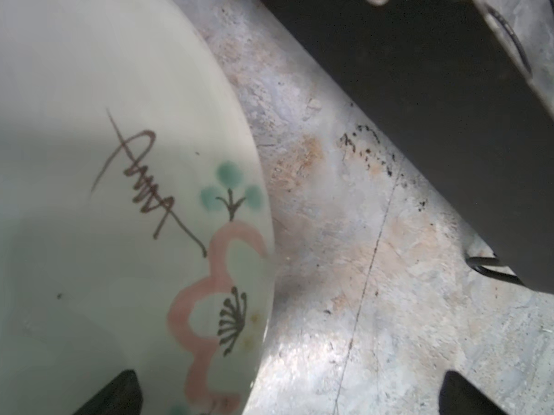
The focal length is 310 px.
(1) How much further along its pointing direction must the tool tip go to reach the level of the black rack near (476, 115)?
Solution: about 0.9 in
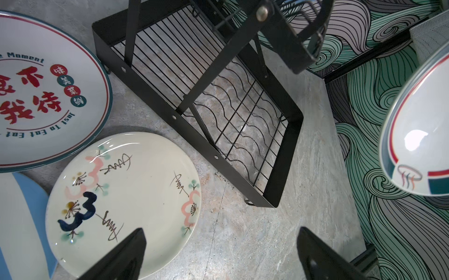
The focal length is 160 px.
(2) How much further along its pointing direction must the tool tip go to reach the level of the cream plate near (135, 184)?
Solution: about 5.5 in
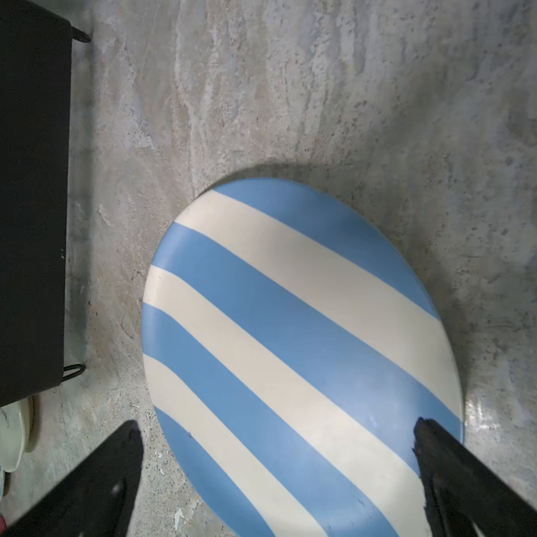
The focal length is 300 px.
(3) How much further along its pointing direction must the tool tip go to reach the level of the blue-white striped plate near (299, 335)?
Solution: about 2.5 in
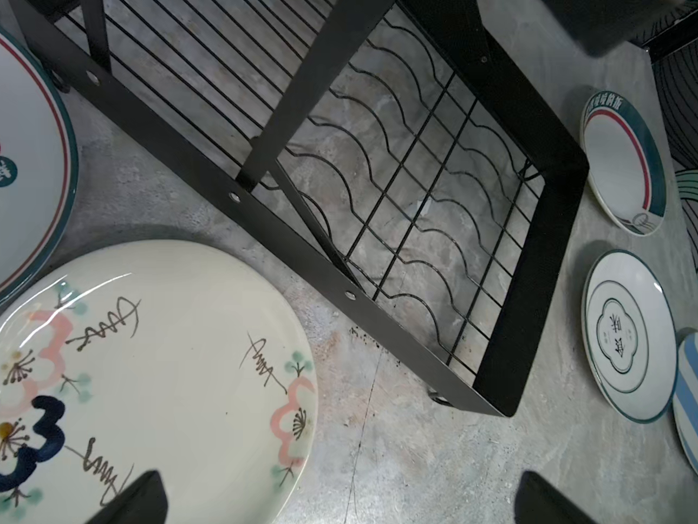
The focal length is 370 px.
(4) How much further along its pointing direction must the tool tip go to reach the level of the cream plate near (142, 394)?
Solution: about 4.7 in
